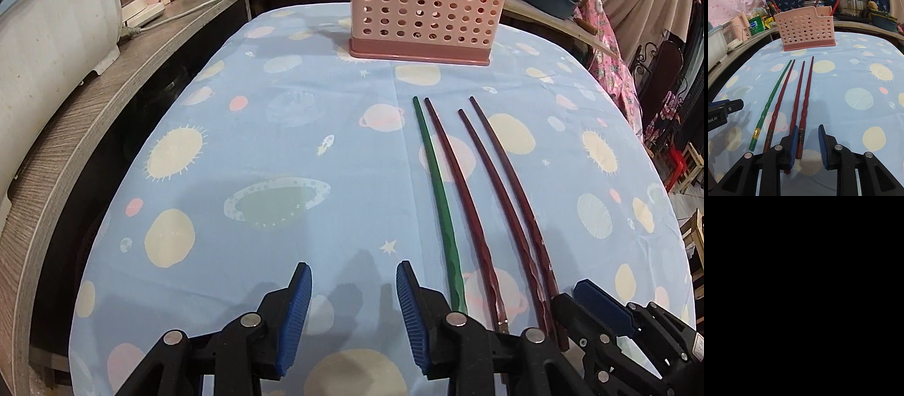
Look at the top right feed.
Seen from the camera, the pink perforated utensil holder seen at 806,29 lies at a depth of 26.6 centimeters.
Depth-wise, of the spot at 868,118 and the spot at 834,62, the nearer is the spot at 868,118.
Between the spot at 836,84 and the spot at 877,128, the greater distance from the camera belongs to the spot at 836,84.
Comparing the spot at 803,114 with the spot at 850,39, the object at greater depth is the spot at 850,39.
